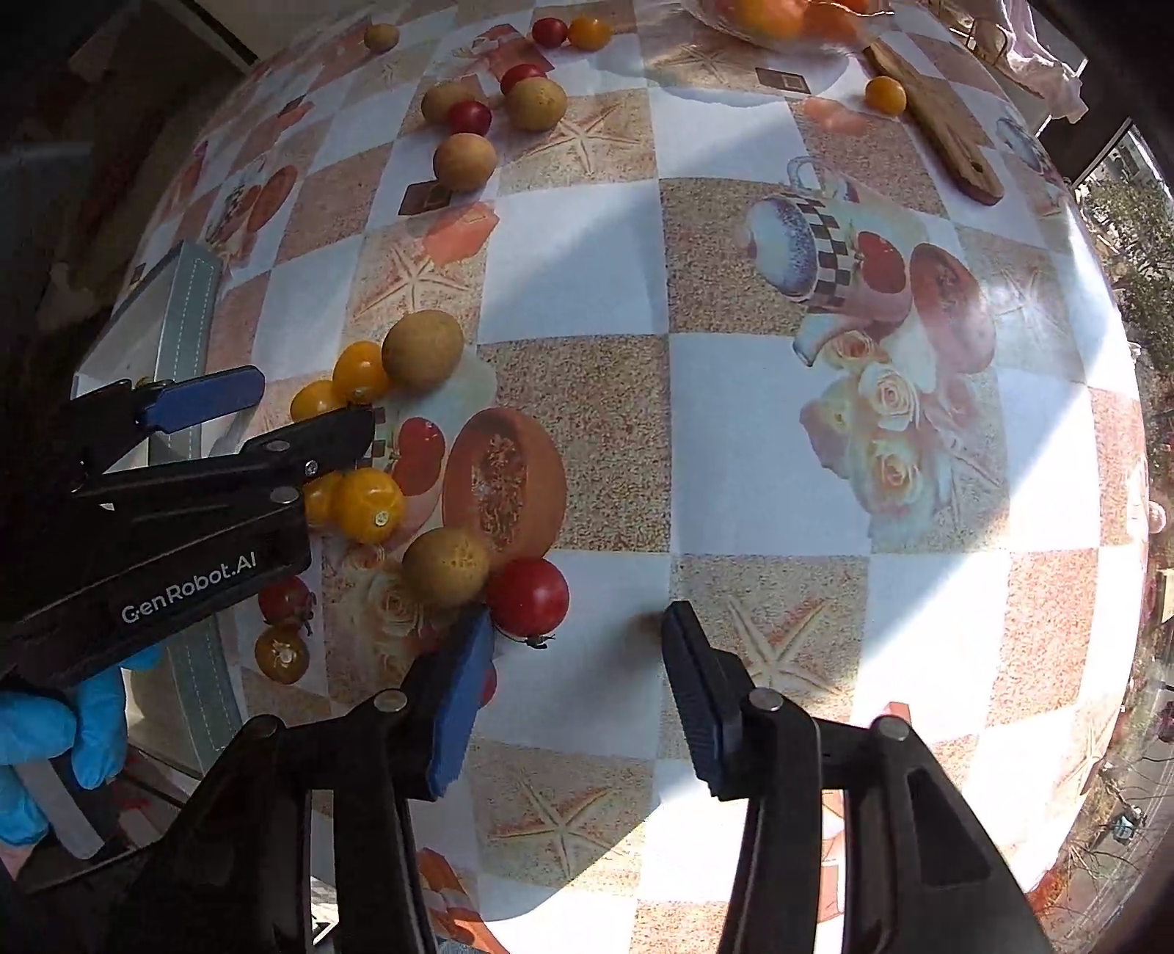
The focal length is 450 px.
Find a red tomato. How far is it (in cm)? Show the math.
Pixel: (527, 597)
Opposite edges: (517, 559), (538, 636)
Size in the image = sqrt((538 - 517)**2 + (636 - 559)**2) = 80 px
True size ~ 2.2 cm
Depth = focal length * true size / size in the image = 450 * 2.2 / 80 = 12.4 cm
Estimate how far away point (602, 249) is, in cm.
13.5
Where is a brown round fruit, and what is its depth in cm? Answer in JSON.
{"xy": [446, 561], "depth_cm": 11.7}
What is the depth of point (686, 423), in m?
0.13
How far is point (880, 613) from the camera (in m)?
0.11
